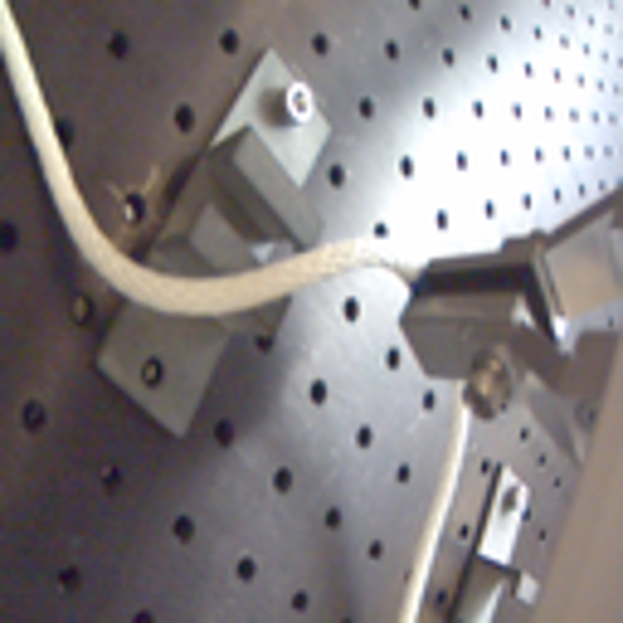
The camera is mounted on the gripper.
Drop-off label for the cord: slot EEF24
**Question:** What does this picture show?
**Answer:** A pale, cord-like cable runs past grey fixtures on a dark metal board covered in a grid of holes.

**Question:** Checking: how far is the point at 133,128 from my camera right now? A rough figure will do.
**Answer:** It's about 13 centimetres away.

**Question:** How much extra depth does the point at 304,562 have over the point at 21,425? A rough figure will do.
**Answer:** Roughly 5 centimetres.

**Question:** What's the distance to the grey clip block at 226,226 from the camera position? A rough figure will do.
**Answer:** The grey clip block at 226,226 sits about 12 centimetres away.

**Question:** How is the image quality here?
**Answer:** The picture is blurry, with a bright glare toward the upper right.

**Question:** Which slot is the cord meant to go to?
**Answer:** The cord should go to slot EEF24.

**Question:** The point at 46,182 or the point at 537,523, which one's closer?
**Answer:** Should be the point at 46,182.

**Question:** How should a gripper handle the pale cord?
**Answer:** Grip it gently, without sharp bends.

